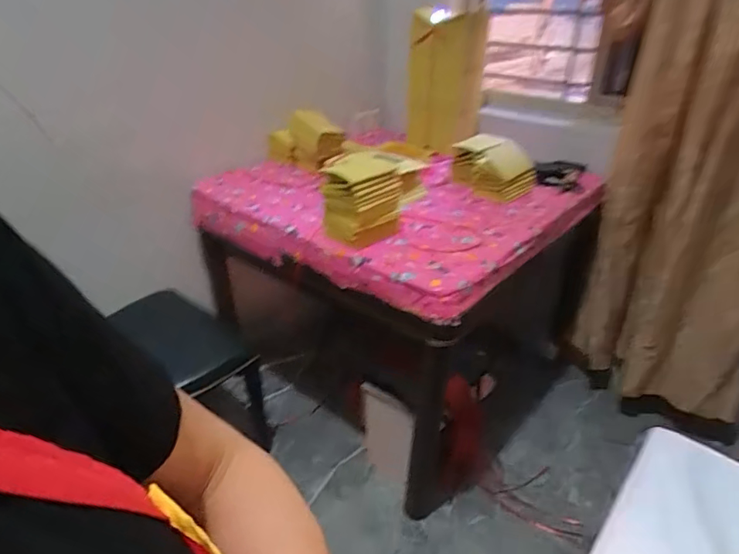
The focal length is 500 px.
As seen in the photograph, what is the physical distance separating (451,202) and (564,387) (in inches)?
39.12

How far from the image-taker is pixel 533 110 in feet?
6.425

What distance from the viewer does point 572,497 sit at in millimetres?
1614

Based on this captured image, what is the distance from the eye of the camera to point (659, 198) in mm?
1597

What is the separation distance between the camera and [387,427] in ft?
5.153

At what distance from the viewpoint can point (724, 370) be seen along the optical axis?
1608mm

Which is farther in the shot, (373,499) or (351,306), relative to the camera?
(373,499)

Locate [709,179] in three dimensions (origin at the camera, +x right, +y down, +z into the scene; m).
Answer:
(1.017, -0.293, 1.490)

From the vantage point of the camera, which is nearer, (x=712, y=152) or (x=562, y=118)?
(x=712, y=152)

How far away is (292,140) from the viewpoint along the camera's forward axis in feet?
5.868

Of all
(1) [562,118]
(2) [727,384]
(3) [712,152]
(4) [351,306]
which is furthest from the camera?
(1) [562,118]

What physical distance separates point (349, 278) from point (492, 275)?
0.346 m

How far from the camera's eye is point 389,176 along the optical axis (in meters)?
1.250

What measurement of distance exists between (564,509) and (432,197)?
3.516ft

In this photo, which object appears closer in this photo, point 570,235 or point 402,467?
point 402,467

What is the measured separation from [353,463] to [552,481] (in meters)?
0.663

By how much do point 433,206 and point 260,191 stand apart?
55.1 centimetres

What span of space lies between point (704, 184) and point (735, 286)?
337 mm

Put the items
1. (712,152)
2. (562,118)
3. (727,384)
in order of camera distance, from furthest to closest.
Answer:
1. (562,118)
2. (727,384)
3. (712,152)

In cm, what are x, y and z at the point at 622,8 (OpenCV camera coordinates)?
(82.7, -87.8, 162.7)

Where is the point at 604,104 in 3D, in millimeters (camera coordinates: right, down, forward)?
(897, -658, 1896)

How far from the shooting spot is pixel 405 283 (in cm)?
113.8

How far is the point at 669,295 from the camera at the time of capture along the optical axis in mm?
1718
